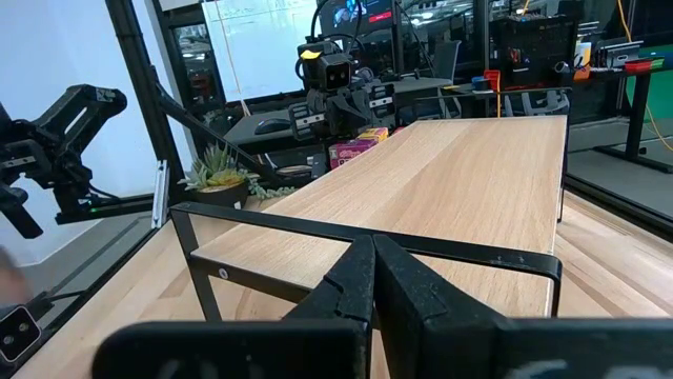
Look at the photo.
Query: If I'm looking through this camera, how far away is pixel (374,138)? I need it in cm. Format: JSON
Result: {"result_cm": 55.8}
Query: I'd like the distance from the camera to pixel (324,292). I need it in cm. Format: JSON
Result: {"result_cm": 6.8}
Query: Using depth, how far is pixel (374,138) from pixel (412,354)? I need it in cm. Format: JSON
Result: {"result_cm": 50.8}
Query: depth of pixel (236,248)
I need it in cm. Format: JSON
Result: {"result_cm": 21.2}
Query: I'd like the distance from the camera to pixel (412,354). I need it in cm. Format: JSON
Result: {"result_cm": 6.5}
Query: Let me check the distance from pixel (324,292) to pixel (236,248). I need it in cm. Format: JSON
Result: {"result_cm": 15.8}
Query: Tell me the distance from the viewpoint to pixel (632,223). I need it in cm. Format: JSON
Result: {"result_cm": 43.9}
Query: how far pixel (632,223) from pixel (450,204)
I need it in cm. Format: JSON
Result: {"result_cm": 35.8}
